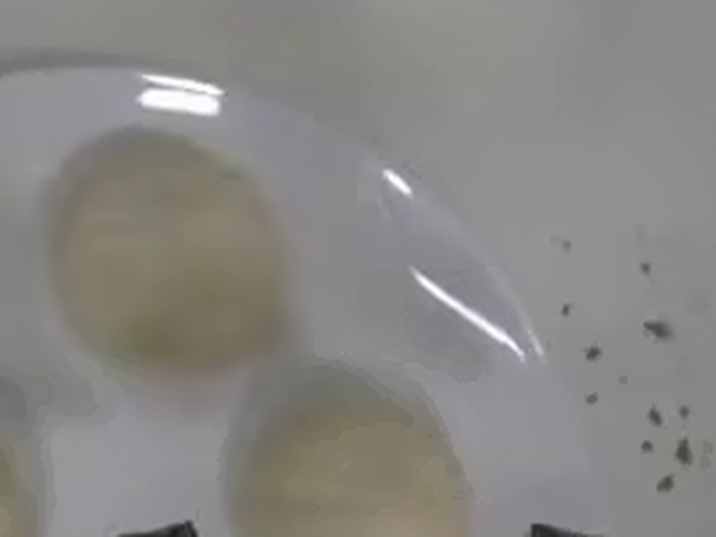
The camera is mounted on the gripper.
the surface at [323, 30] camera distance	38.9 cm.
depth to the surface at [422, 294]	35.0 cm.
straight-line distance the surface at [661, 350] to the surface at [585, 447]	6.6 cm.
